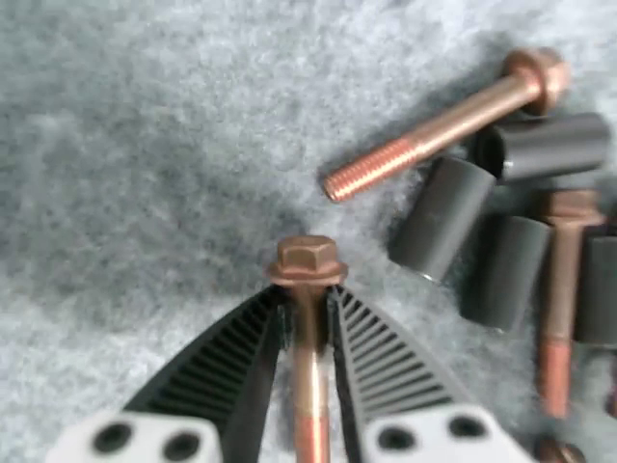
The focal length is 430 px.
- the spot at (284,123) depth: 0.122 metres
- the bolt at (308,261) depth (from camera): 0.112 metres
- depth of the spot at (335,34): 0.122 metres
- camera depth of the spot at (435,123): 0.122 metres
- sensor-to-spot at (465,224) distance: 0.119 metres
- distance camera to the spot at (140,322): 0.121 metres
- the spot at (38,340) depth estimate: 0.118 metres
- sensor-to-spot at (439,101) distance: 0.128 metres
